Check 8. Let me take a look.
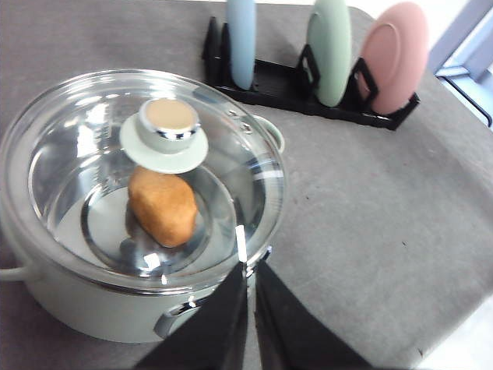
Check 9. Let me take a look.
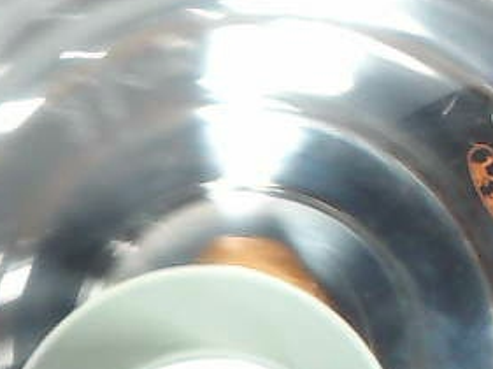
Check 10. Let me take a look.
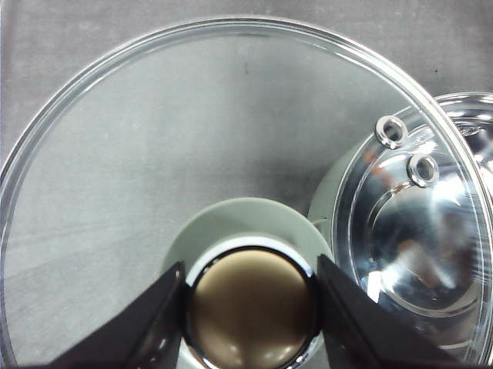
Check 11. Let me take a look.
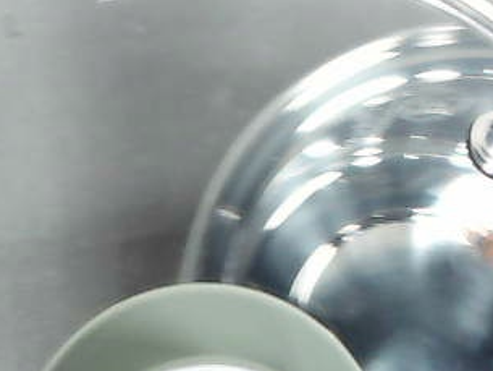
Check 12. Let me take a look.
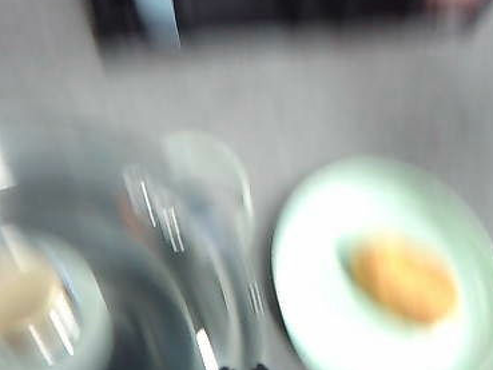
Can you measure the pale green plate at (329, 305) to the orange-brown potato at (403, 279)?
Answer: roughly 7.3cm
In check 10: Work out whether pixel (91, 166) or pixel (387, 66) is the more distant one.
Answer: pixel (91, 166)
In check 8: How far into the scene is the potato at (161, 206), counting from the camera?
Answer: roughly 33.9cm
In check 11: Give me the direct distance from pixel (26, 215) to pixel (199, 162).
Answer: roughly 10.4cm
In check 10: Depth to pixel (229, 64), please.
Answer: roughly 44.9cm
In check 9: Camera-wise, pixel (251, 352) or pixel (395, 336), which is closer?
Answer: pixel (251, 352)
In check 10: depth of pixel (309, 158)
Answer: roughly 42.1cm
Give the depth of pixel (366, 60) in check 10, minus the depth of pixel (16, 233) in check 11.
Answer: -24.7cm
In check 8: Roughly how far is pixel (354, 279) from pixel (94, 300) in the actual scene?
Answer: roughly 34.2cm
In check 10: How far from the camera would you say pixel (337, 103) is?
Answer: roughly 43.4cm
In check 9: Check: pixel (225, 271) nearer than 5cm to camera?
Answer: no
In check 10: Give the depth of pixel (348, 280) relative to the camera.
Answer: roughly 9.4cm
